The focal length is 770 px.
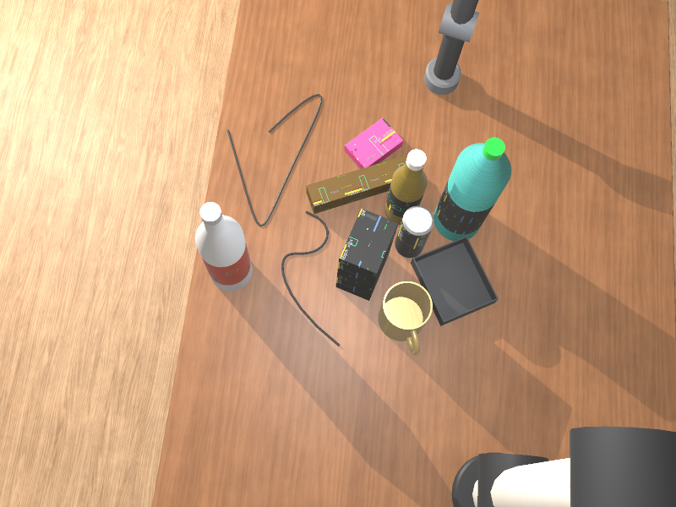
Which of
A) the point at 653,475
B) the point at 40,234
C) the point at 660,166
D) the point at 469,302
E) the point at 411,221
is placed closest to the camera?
the point at 653,475

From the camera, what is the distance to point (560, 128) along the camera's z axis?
1503mm

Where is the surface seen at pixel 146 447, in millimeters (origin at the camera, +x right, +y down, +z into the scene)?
(-487, 493, 1967)

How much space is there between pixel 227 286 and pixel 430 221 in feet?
1.215

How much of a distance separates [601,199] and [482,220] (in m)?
0.276

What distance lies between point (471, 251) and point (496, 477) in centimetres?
42.4

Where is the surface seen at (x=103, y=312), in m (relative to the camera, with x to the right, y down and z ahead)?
(-0.627, 0.157, 2.069)

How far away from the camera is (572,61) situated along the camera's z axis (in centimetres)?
154.9

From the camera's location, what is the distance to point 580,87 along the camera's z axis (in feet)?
5.025

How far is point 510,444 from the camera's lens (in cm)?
131.7

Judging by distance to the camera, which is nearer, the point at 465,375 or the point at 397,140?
the point at 465,375

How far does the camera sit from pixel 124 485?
1938 millimetres

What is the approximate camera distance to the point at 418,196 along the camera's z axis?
130.7 centimetres

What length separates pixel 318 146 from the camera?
147.4 centimetres

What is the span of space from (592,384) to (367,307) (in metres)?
0.417

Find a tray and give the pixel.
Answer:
(454, 280)

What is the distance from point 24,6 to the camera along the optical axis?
2346mm

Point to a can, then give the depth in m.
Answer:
[414, 231], 1.286 m

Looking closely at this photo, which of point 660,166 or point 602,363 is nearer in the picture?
point 602,363
